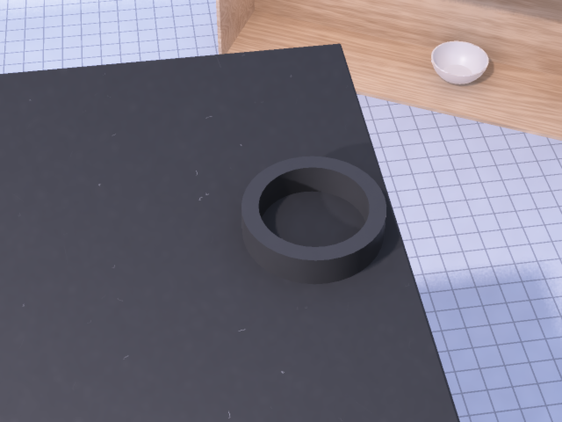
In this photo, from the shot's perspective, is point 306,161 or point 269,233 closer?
point 269,233

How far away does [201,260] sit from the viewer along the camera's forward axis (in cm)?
69.4

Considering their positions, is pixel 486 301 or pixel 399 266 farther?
pixel 486 301

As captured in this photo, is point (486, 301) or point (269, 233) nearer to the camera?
point (269, 233)

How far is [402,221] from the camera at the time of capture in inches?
66.03

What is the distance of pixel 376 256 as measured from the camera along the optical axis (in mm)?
696

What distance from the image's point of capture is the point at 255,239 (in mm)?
678

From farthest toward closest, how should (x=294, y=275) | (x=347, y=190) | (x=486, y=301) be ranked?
(x=486, y=301) → (x=347, y=190) → (x=294, y=275)

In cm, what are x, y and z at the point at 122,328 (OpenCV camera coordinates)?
(-10.2, 7.5, 65.4)

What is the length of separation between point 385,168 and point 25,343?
1183mm

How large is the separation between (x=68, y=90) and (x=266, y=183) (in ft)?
0.69

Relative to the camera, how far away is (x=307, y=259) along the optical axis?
66.3cm

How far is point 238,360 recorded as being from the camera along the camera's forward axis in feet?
2.09

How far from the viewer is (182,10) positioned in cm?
209.1

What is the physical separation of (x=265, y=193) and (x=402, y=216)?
99.4 cm

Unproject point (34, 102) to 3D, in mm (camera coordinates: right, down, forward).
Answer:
(-196, -86, 810)

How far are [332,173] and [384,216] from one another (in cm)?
5.7

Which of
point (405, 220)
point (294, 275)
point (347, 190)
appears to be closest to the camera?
point (294, 275)

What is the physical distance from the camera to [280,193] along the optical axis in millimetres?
732

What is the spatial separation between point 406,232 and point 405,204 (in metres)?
0.06

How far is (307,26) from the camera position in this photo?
2041mm

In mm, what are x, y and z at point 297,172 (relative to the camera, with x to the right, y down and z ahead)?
(12, -27, 725)
